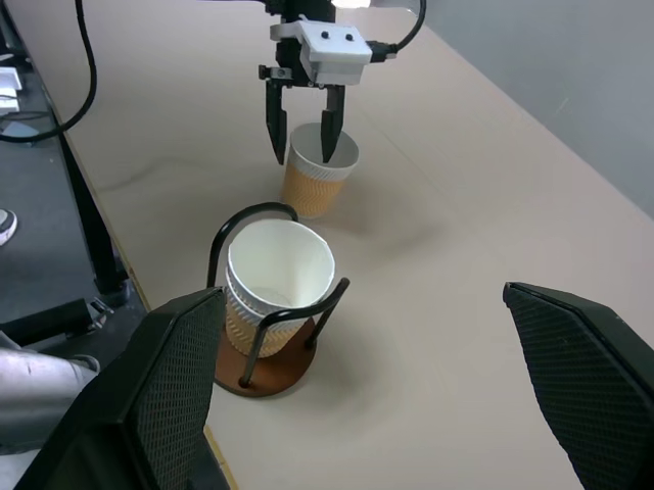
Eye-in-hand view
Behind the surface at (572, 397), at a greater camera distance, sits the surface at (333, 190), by 33.7 cm.
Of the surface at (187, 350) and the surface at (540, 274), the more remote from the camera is the surface at (540, 274).
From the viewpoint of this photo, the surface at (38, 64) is 47.3 cm away.
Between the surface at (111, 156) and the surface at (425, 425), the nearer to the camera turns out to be the surface at (425, 425).
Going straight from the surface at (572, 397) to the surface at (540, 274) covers 48.7 cm.
